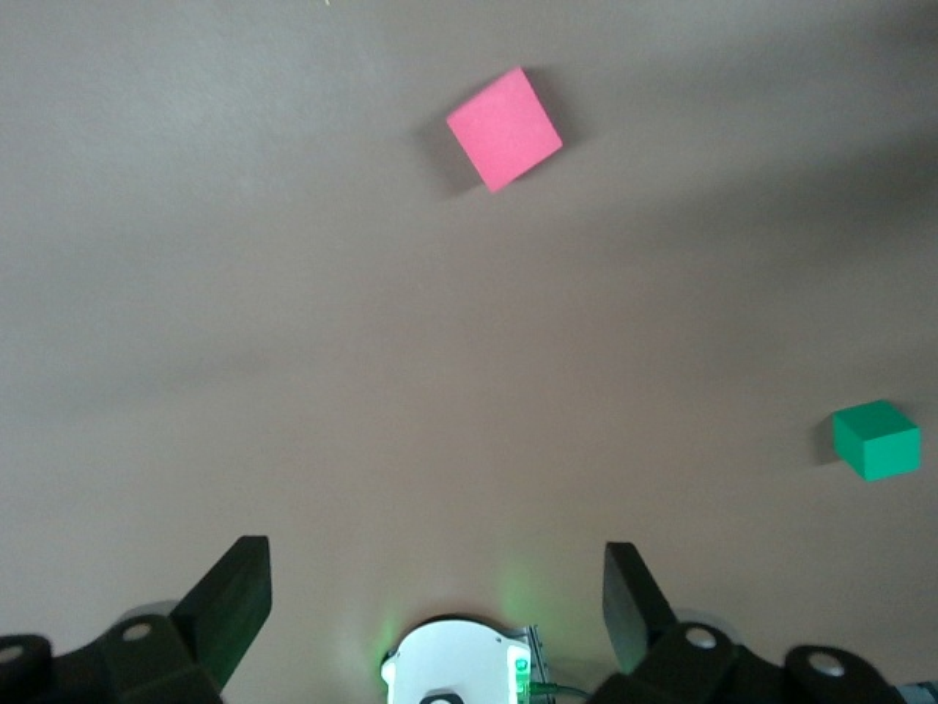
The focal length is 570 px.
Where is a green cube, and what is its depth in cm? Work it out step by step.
Location: (877, 440)
Edge pixels: (869, 404), (886, 477)
Span in the image = sqrt((886 - 869)^2 + (477 - 404)^2) = 75 px
Real span: about 6.9 cm
Depth = focal length * real span / span in the image = 570 * 6.9 / 75 = 52.4 cm
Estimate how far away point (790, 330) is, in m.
0.52
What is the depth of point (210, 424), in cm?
56.2
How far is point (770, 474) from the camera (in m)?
0.59
